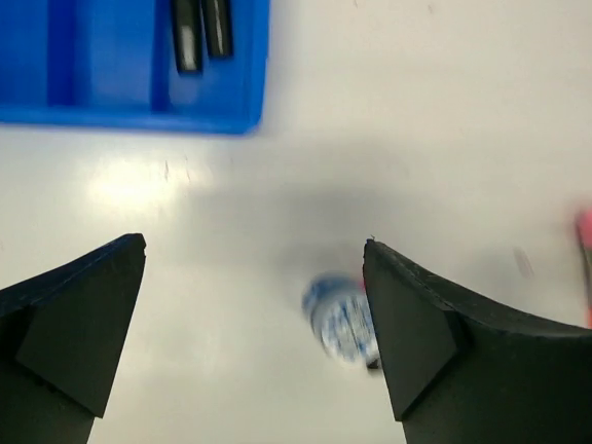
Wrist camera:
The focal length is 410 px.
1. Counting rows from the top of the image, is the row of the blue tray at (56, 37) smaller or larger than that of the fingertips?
smaller
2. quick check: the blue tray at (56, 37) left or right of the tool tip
left
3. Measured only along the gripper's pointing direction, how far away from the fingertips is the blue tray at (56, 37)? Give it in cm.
23.3
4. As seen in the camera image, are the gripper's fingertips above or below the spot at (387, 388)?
above
